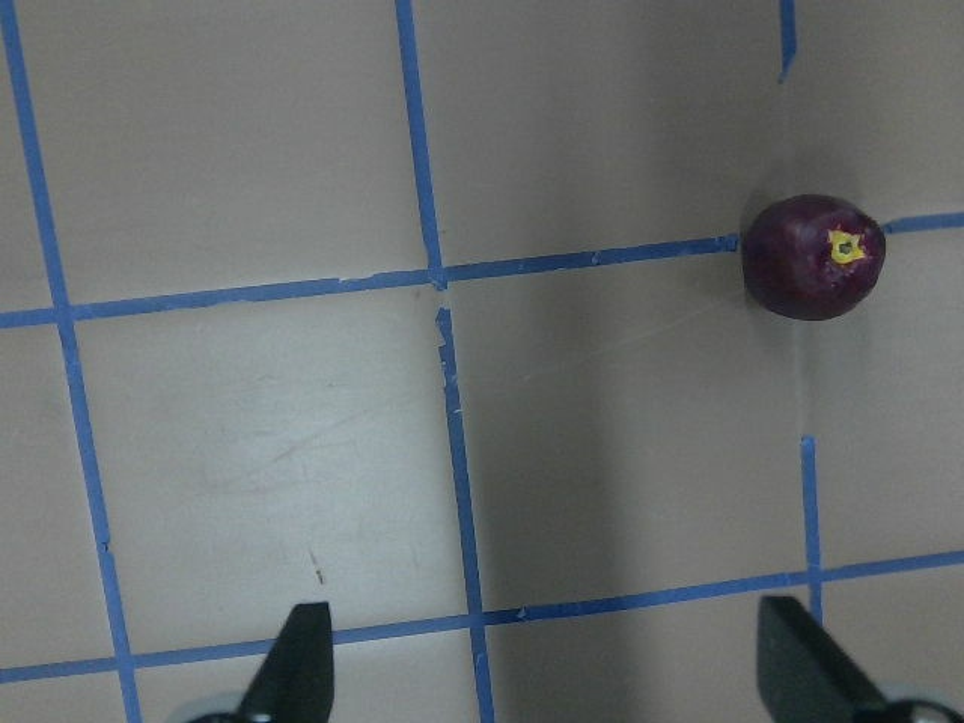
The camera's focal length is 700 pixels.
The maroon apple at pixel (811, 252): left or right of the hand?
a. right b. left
a
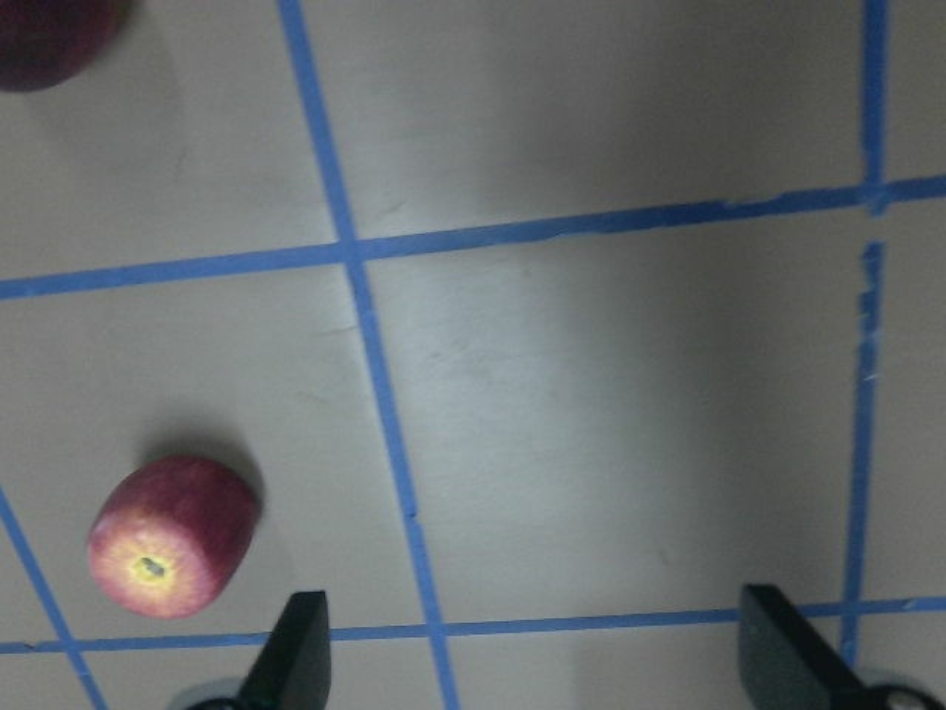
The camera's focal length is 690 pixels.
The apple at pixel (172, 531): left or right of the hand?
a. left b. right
a
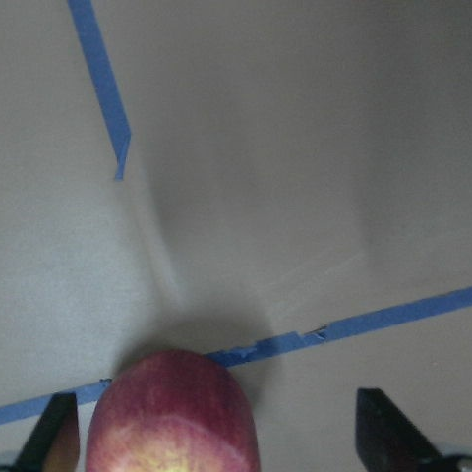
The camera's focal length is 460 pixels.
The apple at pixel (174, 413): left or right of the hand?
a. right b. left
b
